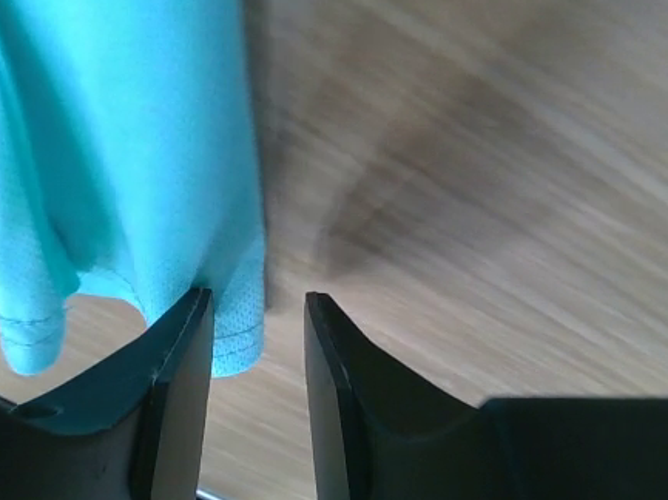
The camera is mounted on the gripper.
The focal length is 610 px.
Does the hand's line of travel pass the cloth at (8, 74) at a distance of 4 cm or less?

No

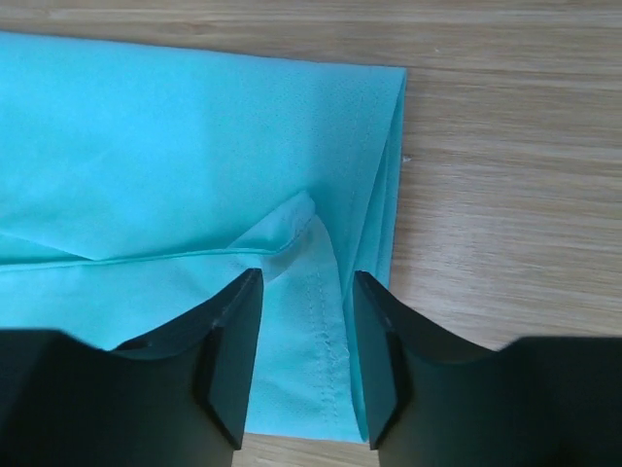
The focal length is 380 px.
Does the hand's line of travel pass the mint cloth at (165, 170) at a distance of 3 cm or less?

No

